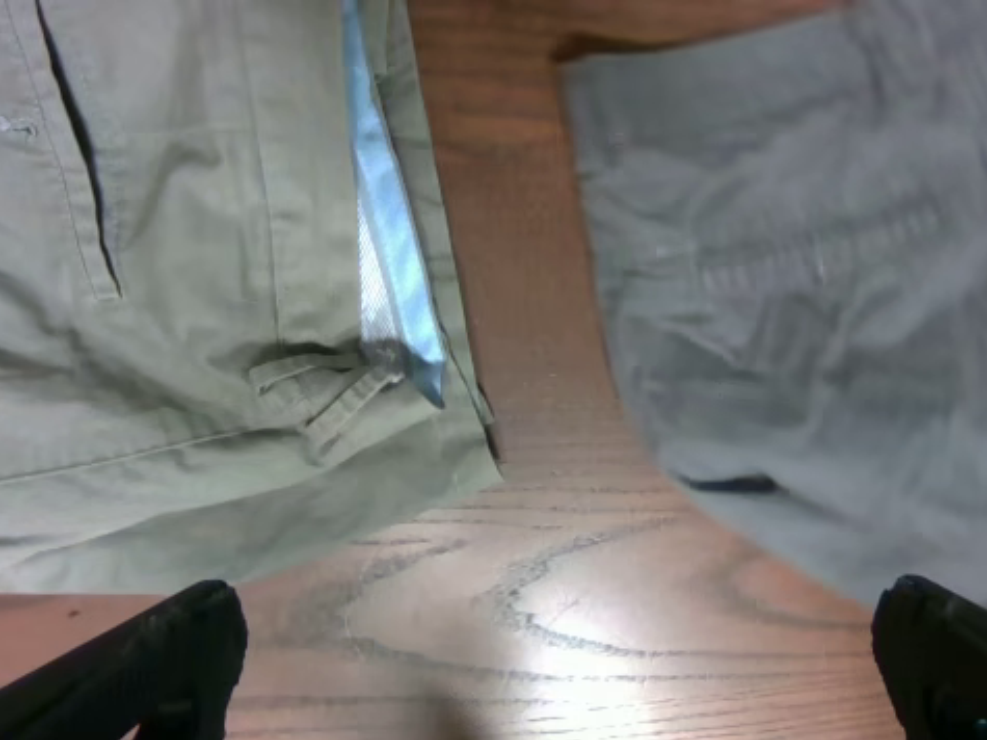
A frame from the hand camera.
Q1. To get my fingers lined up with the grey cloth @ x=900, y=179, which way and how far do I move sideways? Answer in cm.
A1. Right: 17.2 cm

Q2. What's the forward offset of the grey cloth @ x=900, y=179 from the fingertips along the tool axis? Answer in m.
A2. 0.279 m

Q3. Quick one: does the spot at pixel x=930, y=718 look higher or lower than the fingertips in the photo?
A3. Lower

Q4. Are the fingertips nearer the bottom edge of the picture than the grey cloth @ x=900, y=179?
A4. Yes

